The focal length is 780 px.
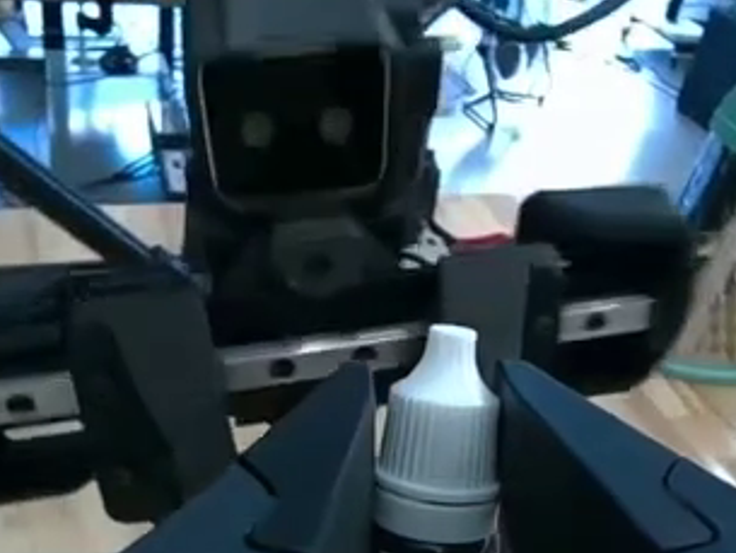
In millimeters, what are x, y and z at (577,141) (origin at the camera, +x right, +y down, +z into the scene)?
(847, -546, 3174)

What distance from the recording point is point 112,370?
0.174m

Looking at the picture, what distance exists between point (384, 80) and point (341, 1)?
22mm

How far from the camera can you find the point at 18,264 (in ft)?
1.949

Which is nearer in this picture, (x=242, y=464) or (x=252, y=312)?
(x=242, y=464)

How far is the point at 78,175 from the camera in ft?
7.652

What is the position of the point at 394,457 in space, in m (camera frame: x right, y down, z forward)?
(0.003, 0.022, 0.097)

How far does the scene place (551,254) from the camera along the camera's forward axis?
18.7 centimetres

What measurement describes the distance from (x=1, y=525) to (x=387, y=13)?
362 mm

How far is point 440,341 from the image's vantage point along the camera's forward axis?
0.103 metres

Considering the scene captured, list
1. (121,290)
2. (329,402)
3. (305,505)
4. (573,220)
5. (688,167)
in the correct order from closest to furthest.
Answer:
(305,505), (329,402), (121,290), (573,220), (688,167)

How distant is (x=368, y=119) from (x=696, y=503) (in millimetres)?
143

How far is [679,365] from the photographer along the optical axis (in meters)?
0.617

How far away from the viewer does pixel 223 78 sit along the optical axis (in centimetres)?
17.9

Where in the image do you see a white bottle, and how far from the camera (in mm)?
(428, 491), 96 mm

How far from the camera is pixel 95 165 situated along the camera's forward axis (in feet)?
7.854

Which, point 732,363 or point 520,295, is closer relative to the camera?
point 520,295

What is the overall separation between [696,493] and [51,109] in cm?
283.6
